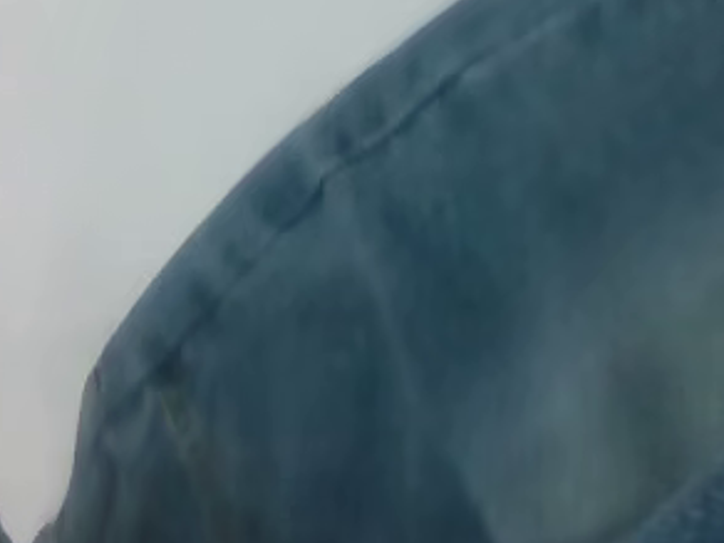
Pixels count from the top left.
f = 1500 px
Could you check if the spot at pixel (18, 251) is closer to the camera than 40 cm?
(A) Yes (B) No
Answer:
B
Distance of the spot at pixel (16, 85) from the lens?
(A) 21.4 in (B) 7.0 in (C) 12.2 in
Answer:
A
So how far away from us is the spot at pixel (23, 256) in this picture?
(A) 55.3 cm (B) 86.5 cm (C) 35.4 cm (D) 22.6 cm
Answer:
A
